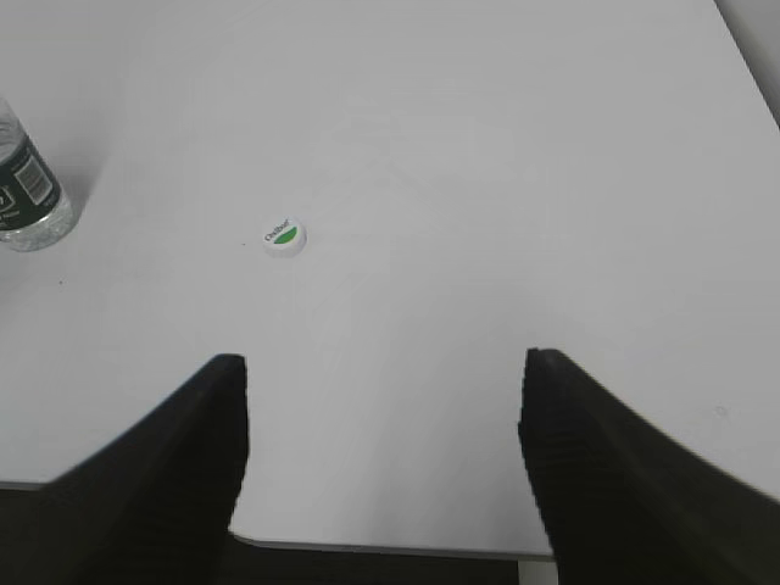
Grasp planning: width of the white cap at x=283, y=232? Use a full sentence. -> The true width of the white cap at x=283, y=232 is 3.1 centimetres.
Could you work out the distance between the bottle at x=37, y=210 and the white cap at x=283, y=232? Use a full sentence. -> Measured in 3D, the distance from the bottle at x=37, y=210 to the white cap at x=283, y=232 is 16.1 centimetres.
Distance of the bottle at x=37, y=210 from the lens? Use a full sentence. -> In camera coordinates, the bottle at x=37, y=210 has a depth of 40.1 centimetres.
